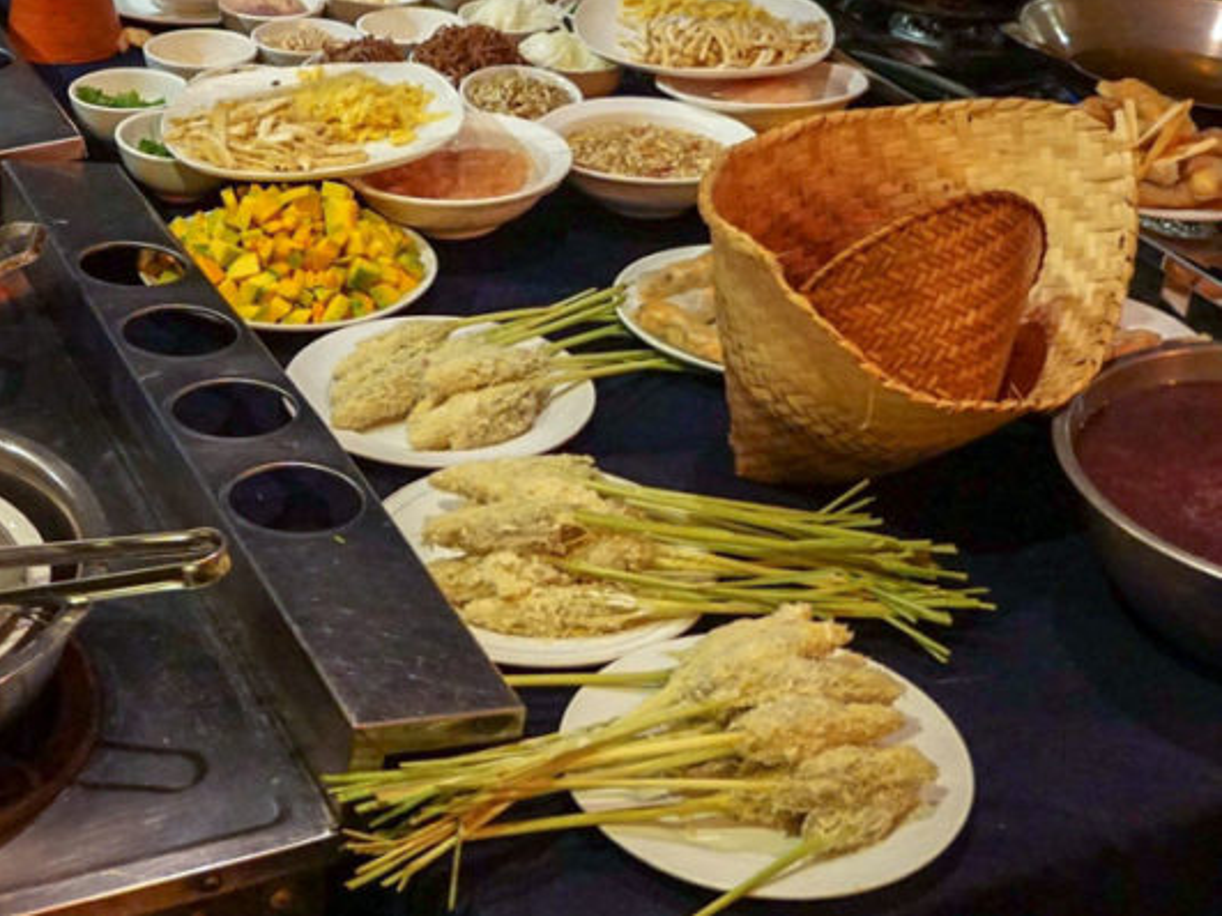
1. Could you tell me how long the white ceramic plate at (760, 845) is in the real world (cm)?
21.0cm
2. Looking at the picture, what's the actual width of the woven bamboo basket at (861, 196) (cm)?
30.6cm
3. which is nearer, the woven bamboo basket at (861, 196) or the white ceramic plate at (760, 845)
the white ceramic plate
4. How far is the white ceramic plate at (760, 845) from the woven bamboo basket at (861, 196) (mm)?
557mm
